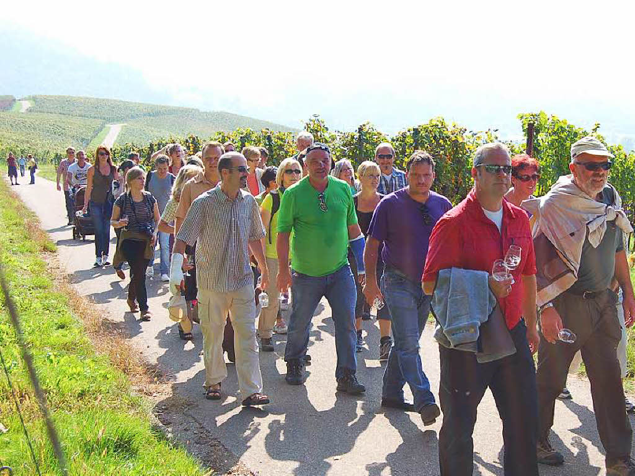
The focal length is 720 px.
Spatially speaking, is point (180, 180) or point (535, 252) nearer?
point (535, 252)

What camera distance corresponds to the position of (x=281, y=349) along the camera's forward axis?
7703 millimetres

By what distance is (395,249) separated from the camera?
18.4 ft

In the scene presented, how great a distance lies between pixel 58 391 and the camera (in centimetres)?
559

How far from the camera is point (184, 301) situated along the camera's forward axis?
7699 mm

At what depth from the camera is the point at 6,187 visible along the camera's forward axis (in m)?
33.2

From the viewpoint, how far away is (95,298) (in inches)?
399

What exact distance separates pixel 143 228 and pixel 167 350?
2.19 metres

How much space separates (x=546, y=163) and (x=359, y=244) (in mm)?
6412

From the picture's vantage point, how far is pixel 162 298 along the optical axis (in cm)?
1021

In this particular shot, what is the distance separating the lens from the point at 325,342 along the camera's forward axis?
797 centimetres

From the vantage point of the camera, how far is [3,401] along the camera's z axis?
5340 mm

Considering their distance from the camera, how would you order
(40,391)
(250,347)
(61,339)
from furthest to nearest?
(61,339) > (250,347) > (40,391)

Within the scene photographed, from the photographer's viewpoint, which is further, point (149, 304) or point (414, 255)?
point (149, 304)

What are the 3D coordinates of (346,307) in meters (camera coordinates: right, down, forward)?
(0.25, 0.61, 6.31)

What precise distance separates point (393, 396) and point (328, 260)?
130 centimetres

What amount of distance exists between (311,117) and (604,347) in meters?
12.1

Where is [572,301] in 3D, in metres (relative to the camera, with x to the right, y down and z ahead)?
(1.67, 0.42, 4.69)

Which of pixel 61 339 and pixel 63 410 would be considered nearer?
pixel 63 410

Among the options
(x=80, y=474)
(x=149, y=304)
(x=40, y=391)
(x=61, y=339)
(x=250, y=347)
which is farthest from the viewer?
(x=149, y=304)

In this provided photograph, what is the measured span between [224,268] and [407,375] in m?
1.72

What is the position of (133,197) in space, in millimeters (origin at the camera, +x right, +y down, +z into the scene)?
(-2389, -522, 9266)

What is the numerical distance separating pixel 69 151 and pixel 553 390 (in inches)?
571
